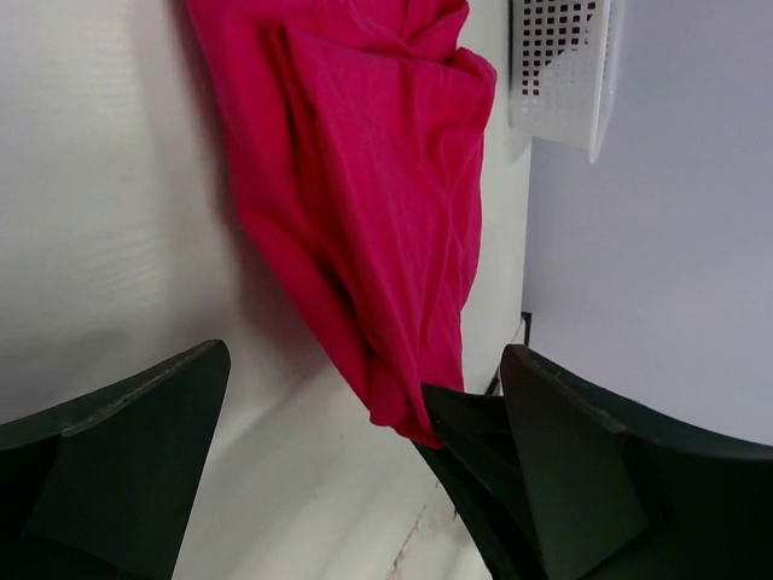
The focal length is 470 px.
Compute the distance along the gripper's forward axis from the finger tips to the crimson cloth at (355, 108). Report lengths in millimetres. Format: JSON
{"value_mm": 110}

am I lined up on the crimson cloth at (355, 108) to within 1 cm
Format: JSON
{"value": false}

